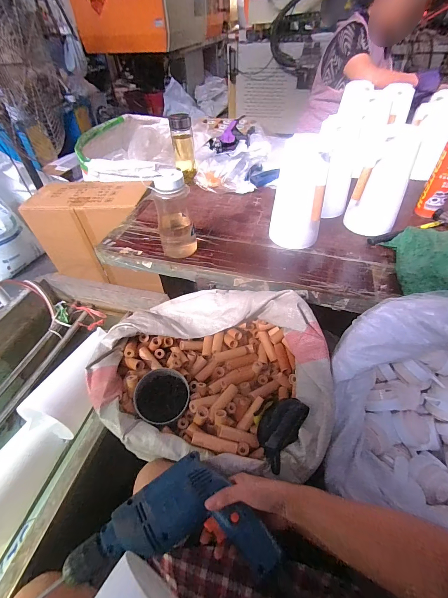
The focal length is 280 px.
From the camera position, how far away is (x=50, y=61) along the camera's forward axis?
1.92 m

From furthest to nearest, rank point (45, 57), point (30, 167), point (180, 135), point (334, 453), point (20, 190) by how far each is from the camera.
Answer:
point (45, 57) > point (20, 190) > point (30, 167) > point (180, 135) > point (334, 453)

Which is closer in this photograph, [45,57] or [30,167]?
[30,167]

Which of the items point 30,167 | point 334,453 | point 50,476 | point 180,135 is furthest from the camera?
point 30,167

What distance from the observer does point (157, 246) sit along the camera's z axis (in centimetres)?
74.7

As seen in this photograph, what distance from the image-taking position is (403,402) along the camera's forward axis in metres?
0.61

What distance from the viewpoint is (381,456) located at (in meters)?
0.54

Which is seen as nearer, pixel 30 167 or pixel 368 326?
pixel 368 326

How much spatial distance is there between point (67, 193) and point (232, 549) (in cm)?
106.8

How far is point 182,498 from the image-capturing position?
0.39 metres

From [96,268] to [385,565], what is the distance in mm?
1107

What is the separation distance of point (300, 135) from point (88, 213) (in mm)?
700

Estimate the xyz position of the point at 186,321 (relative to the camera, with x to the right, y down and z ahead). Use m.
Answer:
(-0.091, 0.054, 0.686)

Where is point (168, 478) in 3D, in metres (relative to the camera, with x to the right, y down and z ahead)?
(-0.079, 0.257, 0.404)

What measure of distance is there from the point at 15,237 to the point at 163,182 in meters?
1.25

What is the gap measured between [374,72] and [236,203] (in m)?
0.96

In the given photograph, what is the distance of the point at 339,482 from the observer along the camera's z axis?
483 mm

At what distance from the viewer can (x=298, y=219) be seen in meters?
0.70

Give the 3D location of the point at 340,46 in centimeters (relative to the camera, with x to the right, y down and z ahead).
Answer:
(51.4, -111.8, 125.0)

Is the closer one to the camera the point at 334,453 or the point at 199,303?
the point at 334,453

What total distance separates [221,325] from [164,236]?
0.25 m

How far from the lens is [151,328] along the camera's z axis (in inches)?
24.44

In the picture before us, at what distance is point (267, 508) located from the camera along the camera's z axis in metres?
0.38
